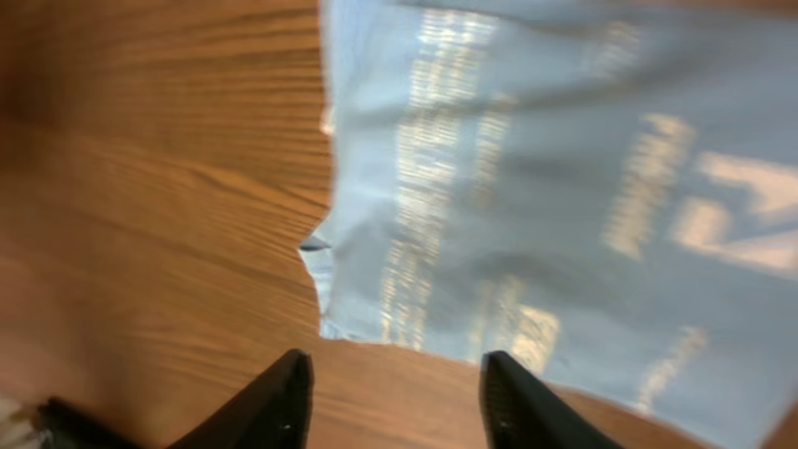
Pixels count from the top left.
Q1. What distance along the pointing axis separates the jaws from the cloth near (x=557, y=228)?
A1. 0.123 m

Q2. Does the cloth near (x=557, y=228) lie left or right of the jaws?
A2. right

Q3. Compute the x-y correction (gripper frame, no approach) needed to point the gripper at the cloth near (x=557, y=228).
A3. 0.086 m right, 0.021 m down

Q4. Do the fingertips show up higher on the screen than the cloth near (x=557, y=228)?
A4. no

